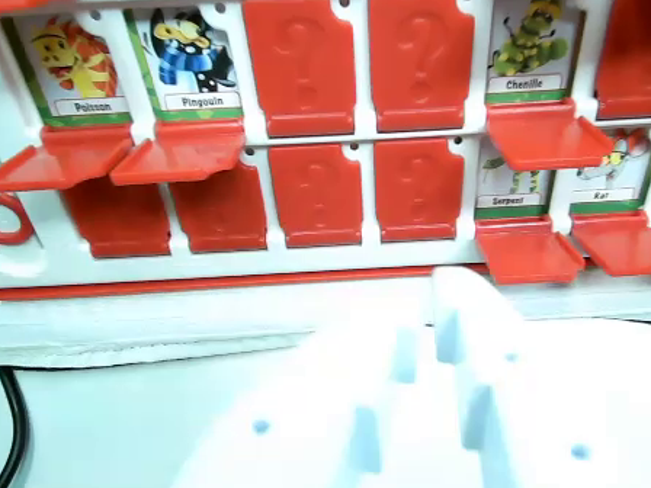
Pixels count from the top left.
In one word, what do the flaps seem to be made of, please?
Plastic

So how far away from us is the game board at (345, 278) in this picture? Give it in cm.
around 18.1 centimetres

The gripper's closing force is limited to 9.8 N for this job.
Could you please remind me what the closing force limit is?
It is 9.8 N.

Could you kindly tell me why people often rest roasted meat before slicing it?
Resting helps the meat hold on to more of its juices when it is sliced.

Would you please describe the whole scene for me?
A white game board with rows of flaps stands at the top of the view, with some flaps open to show cartoon animal cards and others closed. Below it is a pale surface, with a blurry, overexposed white shape in the foreground and a dark cable at the left edge.

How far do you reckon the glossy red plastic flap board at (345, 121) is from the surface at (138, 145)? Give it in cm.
around 5.7 centimetres

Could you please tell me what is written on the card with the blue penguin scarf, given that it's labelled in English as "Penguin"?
The label is actually in French and reads "Pingouin".

